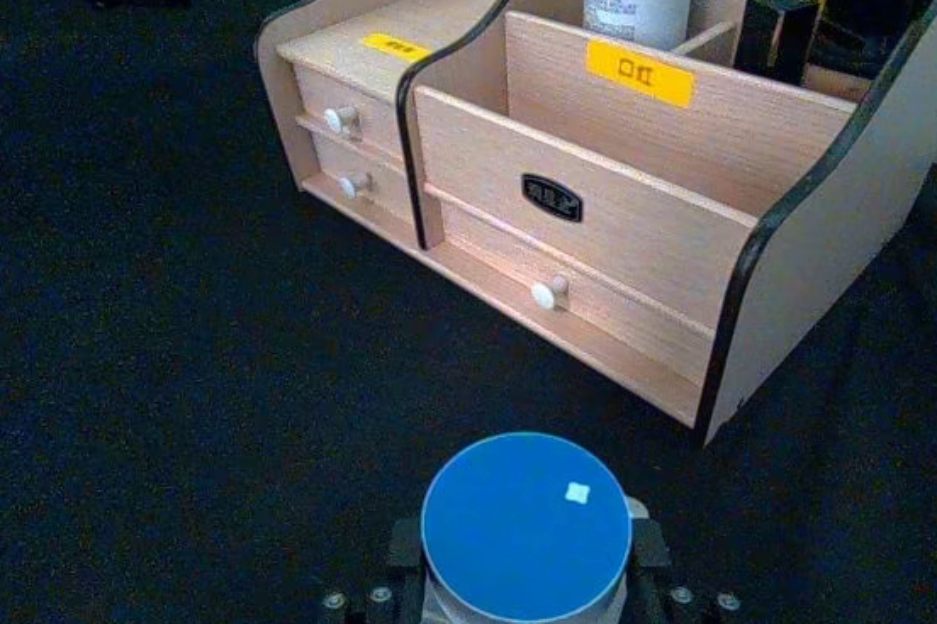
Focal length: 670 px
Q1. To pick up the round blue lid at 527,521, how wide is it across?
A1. 0.046 metres

